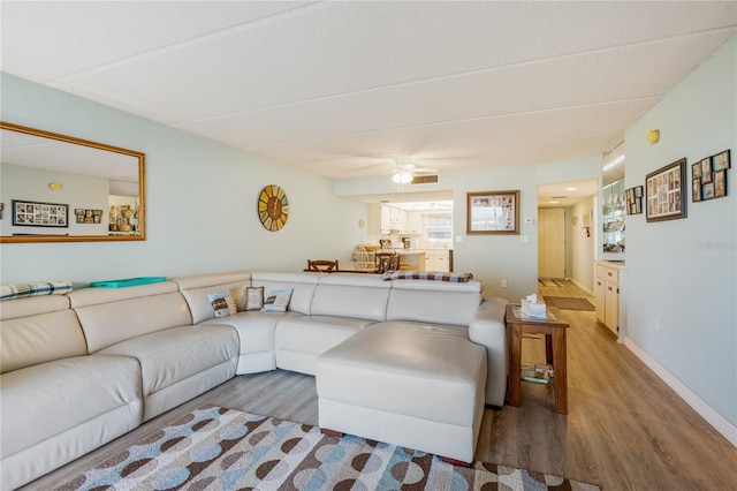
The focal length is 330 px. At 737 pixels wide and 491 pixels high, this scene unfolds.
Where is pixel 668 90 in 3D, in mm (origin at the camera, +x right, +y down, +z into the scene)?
(2344, -1210, 2557)

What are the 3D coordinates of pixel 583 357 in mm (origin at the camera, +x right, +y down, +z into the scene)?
(2162, 1130, 3293)

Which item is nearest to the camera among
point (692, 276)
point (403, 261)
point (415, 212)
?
point (692, 276)

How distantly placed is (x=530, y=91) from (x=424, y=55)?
103 centimetres

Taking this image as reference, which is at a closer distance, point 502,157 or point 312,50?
point 312,50

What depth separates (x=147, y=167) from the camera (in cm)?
317

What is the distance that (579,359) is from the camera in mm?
3268

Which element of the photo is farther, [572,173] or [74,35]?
[572,173]

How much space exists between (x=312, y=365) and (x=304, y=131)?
2.38m

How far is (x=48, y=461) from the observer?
1.67m

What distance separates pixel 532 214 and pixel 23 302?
226 inches

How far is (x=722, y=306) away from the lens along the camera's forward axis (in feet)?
6.57

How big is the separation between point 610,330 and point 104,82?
5.69 m

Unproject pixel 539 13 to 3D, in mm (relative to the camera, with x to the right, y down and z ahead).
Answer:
(861, -1168, 1646)

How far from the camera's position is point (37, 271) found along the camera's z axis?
243cm

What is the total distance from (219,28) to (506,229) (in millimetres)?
4740

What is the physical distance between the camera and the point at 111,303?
2.51 m

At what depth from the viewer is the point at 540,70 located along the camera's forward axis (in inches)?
87.5

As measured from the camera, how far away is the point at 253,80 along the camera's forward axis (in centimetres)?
238

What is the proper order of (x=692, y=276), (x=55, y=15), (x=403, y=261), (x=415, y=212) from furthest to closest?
1. (x=415, y=212)
2. (x=403, y=261)
3. (x=692, y=276)
4. (x=55, y=15)

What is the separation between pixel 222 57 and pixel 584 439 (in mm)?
3232

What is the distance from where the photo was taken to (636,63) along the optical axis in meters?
2.15
